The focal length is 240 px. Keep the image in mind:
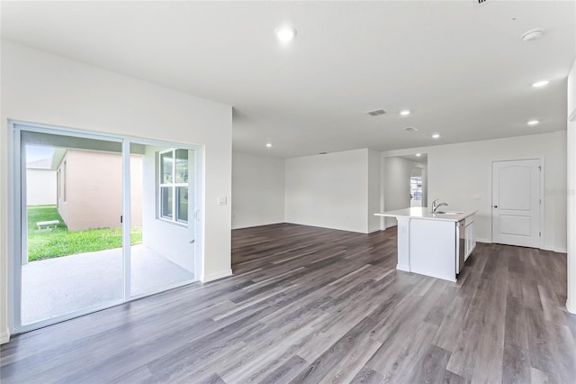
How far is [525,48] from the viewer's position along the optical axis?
2.25 meters

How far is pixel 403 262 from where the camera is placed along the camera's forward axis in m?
4.17

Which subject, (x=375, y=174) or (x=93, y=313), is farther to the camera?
(x=375, y=174)

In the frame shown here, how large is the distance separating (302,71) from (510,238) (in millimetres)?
6678

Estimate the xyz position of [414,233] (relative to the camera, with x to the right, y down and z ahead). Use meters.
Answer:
(2.16, 0.72, 4.12)

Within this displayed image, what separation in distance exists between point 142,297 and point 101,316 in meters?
0.48

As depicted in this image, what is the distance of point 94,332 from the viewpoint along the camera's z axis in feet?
7.65

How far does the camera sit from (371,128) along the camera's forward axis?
5.16 meters

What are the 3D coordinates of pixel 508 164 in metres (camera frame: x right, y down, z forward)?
(5.42, -0.68, 5.93)

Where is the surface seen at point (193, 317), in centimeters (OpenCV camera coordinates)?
(-103, 136, 260)

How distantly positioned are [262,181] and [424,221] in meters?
6.23

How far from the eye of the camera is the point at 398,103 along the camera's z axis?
3.66 meters

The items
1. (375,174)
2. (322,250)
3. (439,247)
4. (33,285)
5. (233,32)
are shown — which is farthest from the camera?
(375,174)

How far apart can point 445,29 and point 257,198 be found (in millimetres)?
7725

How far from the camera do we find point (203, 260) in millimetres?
3551

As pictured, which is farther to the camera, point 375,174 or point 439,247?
point 375,174

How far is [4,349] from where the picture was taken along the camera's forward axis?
6.75ft

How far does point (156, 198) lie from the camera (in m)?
3.77

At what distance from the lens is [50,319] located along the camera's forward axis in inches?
97.0

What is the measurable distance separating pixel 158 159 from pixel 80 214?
1.18 metres

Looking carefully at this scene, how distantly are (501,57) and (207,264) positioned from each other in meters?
4.28

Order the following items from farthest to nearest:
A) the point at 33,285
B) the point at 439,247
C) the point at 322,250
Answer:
the point at 322,250, the point at 439,247, the point at 33,285

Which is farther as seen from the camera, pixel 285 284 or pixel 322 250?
pixel 322 250
